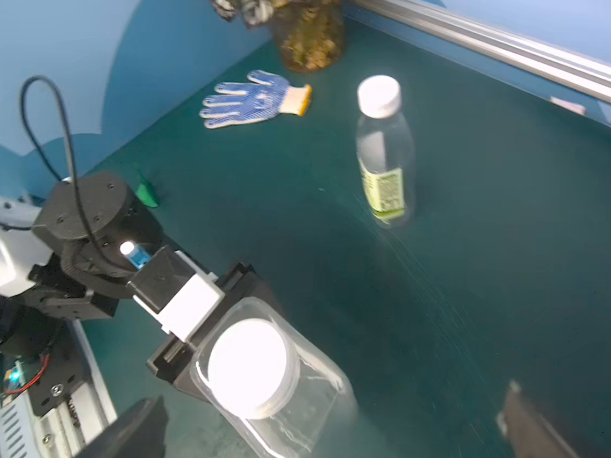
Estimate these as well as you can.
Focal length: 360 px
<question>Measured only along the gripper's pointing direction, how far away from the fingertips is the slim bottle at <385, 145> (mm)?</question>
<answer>314 mm</answer>
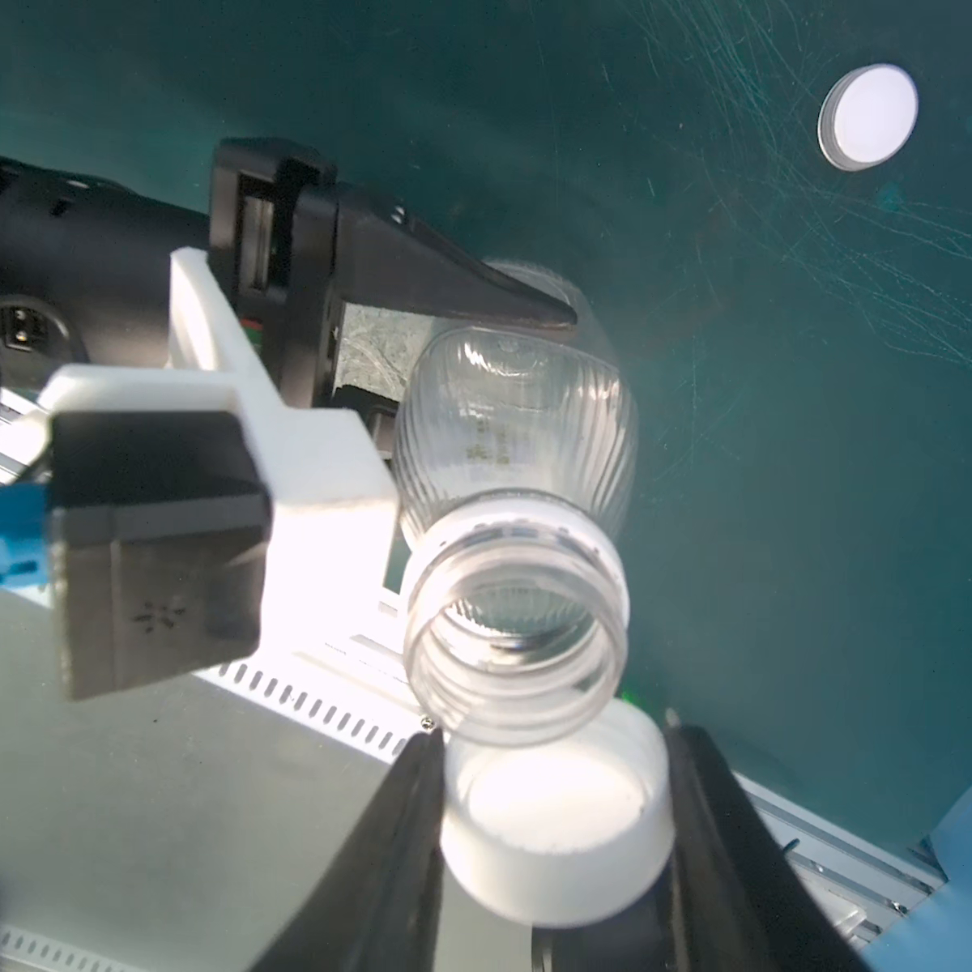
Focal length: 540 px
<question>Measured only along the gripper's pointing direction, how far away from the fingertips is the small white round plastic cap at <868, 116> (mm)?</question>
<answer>234 mm</answer>
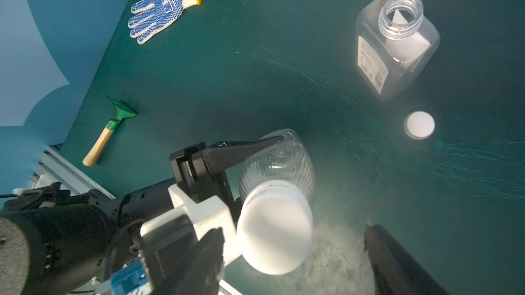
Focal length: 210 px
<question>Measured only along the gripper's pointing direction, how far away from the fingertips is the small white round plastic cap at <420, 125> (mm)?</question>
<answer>225 mm</answer>
